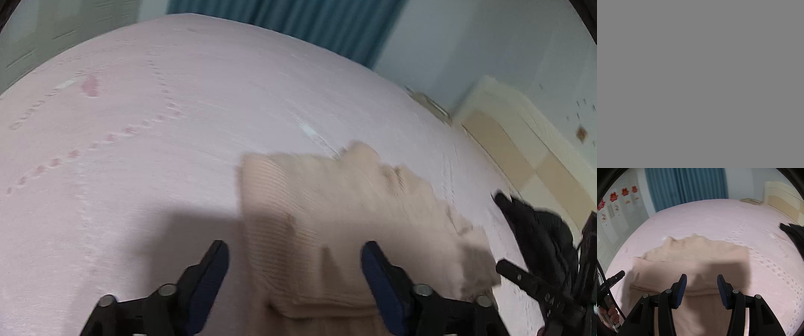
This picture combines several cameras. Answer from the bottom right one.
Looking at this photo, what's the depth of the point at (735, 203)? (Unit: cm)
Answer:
78.8
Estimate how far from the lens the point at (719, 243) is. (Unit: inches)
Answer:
11.1
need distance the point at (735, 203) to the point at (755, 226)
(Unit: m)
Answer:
0.681
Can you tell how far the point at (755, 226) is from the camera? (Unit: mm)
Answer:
349
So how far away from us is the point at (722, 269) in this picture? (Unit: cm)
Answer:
20.4
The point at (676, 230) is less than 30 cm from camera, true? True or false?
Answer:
false
